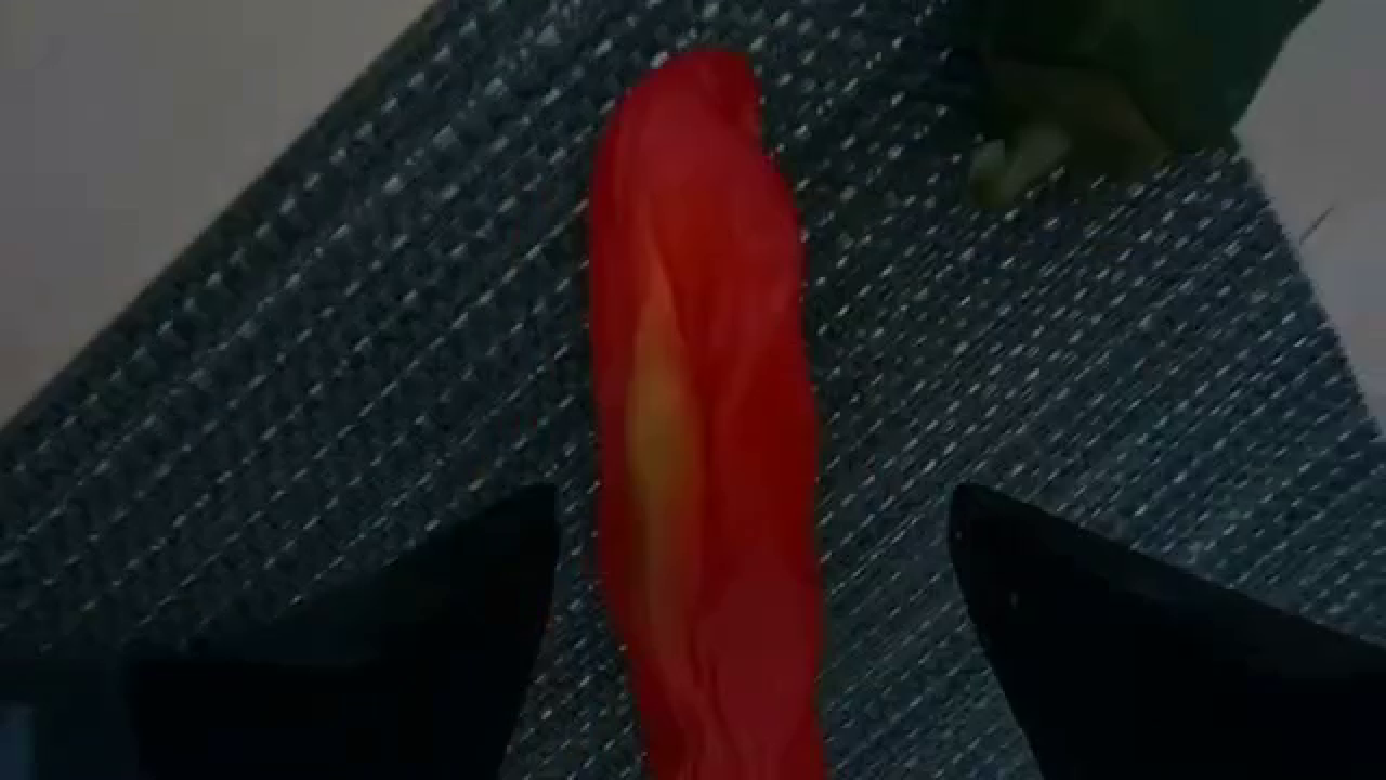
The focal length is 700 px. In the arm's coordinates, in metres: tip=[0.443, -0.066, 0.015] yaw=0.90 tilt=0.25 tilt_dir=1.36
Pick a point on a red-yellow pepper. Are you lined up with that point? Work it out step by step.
Red-yellow pepper: at (700, 360)
Where the gripper would land: (762, 518)
Error right in the image ~ -0.011 m
Error up in the image ~ 0.027 m
Image right, in the arm's axes = (cos(yaw), sin(yaw)) = (cos(0.90), sin(0.90)) = (0.622, 0.783)
Image up, in the arm's axes = (-sin(yaw), cos(yaw)) = (-0.783, 0.622)
Move = error right * image right + error up * image up = -0.011 * (0.622, 0.783) + 0.027 * (-0.783, 0.622) = (-0.028, 0.008) m
New position = tip + move = (0.443, -0.066) + (-0.028, 0.008) = (0.415, -0.058) m
Length of the move = sqrt((-0.028)**2 + 0.008**2) = 0.029 m
Lined up (within 0.02 m)? 0.029 >= 0.02, so no
